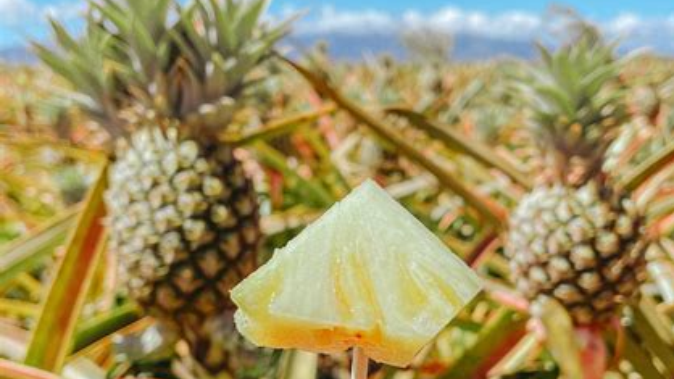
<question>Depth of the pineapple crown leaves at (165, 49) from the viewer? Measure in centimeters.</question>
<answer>The pineapple crown leaves at (165, 49) sits about 78.5 centimeters away.</answer>
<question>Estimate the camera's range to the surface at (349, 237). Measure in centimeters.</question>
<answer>The camera is 43.0 centimeters from the surface at (349, 237).</answer>
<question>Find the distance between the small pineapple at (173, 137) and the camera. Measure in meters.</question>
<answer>About 0.778 meters.</answer>
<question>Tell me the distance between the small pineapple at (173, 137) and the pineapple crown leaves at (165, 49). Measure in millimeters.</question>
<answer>About 67 millimeters apart.</answer>
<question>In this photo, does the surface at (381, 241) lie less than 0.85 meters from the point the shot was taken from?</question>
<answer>Yes</answer>
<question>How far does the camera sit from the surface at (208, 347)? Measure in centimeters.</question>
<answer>78.1 centimeters or so.</answer>
